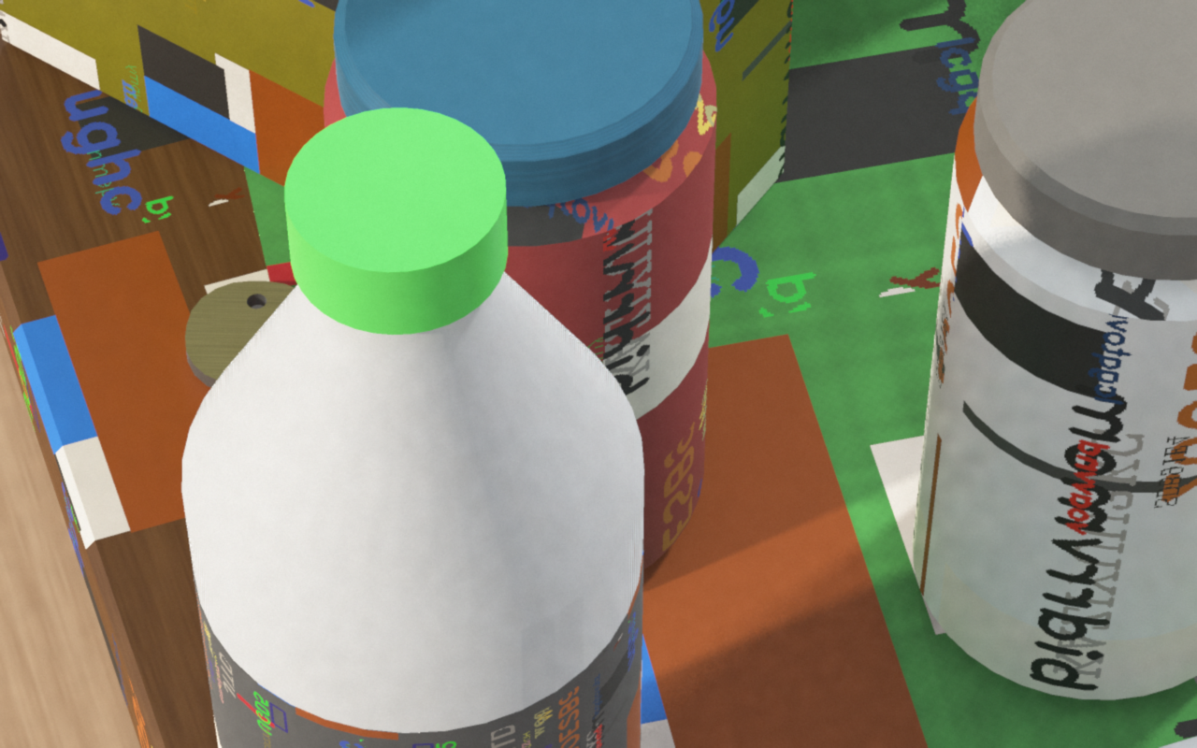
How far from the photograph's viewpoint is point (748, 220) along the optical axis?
76.5cm

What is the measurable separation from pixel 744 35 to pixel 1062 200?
5.63 inches

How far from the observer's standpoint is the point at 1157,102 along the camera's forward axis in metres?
0.60

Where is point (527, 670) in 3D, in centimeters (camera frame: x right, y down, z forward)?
(-1.0, 4.3, 53.7)

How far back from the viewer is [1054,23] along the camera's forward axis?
0.61 meters

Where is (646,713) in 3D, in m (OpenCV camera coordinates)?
(0.009, 0.063, 0.687)

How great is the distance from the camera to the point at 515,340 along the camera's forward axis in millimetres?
519

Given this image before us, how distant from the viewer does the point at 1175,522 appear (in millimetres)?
641

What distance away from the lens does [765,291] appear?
75.3cm

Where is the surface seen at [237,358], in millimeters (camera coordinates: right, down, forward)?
(-53, -2, 543)

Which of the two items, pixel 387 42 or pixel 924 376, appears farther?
pixel 924 376

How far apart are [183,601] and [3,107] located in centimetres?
13.8

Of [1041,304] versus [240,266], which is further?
[240,266]

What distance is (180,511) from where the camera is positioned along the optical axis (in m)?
0.72

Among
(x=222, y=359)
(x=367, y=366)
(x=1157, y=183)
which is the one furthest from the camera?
(x=222, y=359)

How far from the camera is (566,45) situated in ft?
2.03

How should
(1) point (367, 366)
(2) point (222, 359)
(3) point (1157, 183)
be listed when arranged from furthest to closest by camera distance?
(2) point (222, 359)
(3) point (1157, 183)
(1) point (367, 366)

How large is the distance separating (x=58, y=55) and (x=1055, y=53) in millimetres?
262

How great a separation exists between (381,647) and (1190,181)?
15.7 cm

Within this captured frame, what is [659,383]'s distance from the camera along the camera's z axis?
66.1 centimetres

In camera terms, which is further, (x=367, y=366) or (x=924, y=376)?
(x=924, y=376)

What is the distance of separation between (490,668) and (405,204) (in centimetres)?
7.4

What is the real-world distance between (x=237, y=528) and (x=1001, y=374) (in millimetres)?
155
